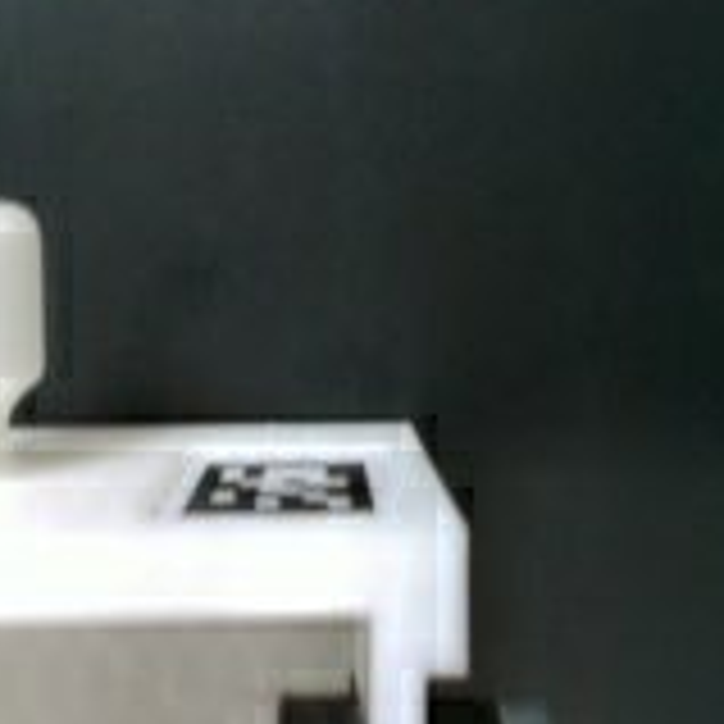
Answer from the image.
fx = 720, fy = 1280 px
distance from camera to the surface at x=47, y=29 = 4.2 inches
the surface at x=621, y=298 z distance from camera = 4.2 inches
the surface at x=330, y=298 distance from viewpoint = 4.2 inches
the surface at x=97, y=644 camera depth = 4.5 inches
